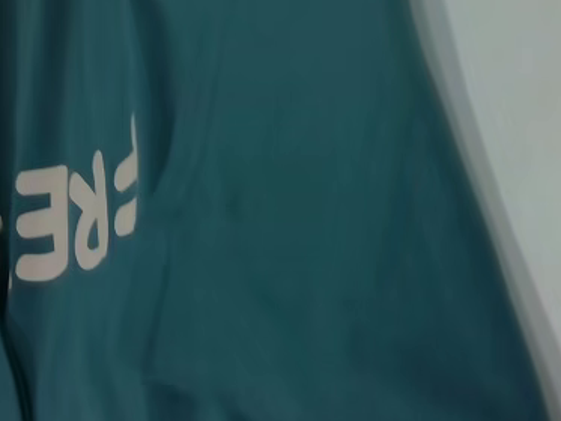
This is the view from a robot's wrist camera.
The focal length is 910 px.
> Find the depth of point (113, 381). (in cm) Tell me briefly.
Roughly 35.2 centimeters.
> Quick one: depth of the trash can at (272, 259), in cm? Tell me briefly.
I'd need a view that shows the trash can, and this one doesn't.
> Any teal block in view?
no
